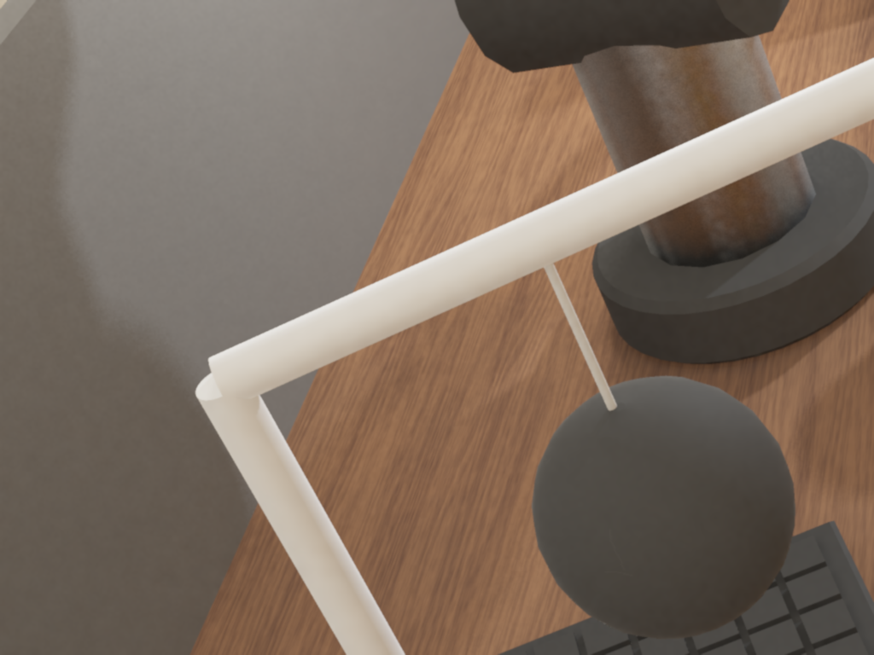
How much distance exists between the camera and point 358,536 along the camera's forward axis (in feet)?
2.908

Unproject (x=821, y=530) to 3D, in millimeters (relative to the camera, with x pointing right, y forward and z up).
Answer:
(141, 748, -75)

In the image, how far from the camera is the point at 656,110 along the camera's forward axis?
2.764ft

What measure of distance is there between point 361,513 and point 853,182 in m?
0.261

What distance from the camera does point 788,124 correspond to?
39.8cm

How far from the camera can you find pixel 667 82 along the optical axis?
0.834 metres

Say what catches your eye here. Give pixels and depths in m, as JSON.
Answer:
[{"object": "ball", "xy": [664, 507], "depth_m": 0.413}]

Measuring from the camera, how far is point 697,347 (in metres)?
0.878

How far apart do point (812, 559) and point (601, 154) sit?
1.291 feet

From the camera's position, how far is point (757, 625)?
716mm

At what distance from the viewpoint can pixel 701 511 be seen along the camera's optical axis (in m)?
0.414

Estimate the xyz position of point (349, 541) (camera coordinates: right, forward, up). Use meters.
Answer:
(-0.038, 0.887, -0.093)

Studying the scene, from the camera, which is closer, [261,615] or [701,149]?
[701,149]

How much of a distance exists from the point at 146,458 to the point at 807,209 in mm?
306

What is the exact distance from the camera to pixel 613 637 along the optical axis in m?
0.741

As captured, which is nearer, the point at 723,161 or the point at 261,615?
the point at 723,161

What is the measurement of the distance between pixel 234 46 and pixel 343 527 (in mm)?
256

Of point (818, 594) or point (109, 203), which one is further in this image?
point (109, 203)
